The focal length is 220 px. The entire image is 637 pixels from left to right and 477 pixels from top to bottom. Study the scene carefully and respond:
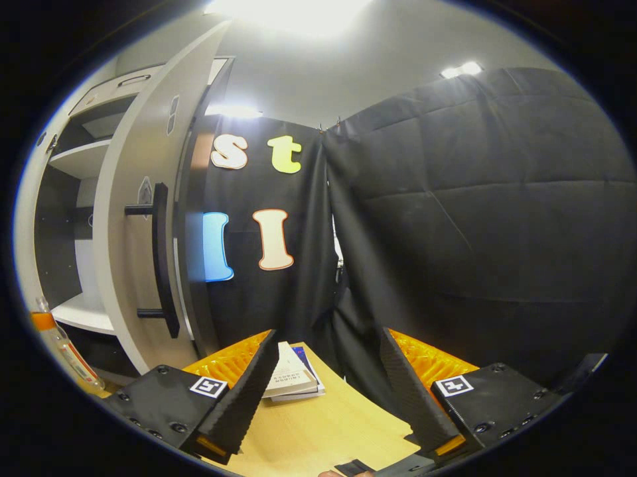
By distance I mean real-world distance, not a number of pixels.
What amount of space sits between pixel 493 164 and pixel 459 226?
9.66 inches

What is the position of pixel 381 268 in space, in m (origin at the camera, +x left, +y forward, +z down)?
(-0.253, 0.812, 0.137)

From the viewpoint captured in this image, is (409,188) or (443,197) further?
(409,188)

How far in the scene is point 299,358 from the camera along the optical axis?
2.042ft

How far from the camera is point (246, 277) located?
0.866 m

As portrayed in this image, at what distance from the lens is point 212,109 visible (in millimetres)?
370

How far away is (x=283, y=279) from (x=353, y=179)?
613mm

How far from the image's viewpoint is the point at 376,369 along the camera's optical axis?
80.2 cm

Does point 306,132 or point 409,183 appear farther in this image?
point 306,132

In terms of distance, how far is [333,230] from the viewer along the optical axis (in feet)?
3.589

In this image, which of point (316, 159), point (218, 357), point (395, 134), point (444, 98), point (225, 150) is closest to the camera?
point (218, 357)

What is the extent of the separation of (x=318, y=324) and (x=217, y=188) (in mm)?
892

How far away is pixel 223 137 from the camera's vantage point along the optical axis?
841 mm

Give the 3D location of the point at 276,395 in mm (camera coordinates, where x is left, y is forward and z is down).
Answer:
(123, 415, 481)

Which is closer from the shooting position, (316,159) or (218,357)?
(218,357)

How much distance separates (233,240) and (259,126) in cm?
71.5

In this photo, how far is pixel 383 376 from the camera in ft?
2.503

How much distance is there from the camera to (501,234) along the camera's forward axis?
419mm

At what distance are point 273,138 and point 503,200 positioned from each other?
1.091 meters

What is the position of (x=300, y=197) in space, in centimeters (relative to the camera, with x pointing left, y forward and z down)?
(9.1, 106.1, -23.6)

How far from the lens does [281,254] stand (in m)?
0.966

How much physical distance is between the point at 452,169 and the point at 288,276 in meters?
0.844

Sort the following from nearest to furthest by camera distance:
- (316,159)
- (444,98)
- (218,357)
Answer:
(218,357) < (444,98) < (316,159)
